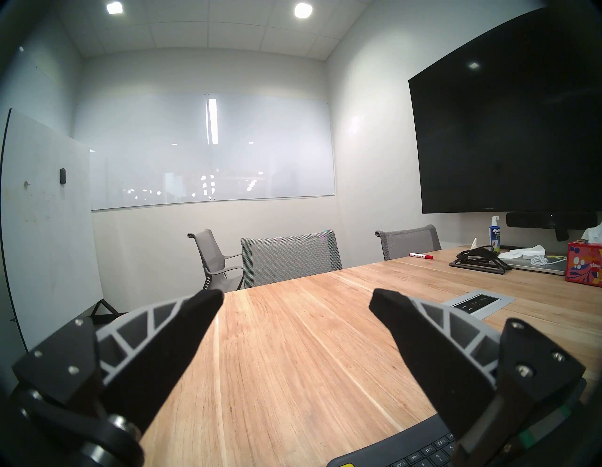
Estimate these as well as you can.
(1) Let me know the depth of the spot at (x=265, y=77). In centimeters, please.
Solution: 260 cm
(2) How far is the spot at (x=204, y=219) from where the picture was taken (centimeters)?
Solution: 246 cm
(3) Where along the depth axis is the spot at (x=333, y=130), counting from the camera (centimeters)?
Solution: 284 cm
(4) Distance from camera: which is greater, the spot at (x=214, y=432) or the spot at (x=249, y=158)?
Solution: The spot at (x=249, y=158)
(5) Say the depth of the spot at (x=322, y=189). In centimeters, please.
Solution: 288 cm
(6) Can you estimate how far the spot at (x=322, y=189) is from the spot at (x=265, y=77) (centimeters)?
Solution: 154 cm
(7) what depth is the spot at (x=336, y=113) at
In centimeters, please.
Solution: 271 cm
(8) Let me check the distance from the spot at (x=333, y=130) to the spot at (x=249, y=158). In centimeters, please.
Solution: 113 cm
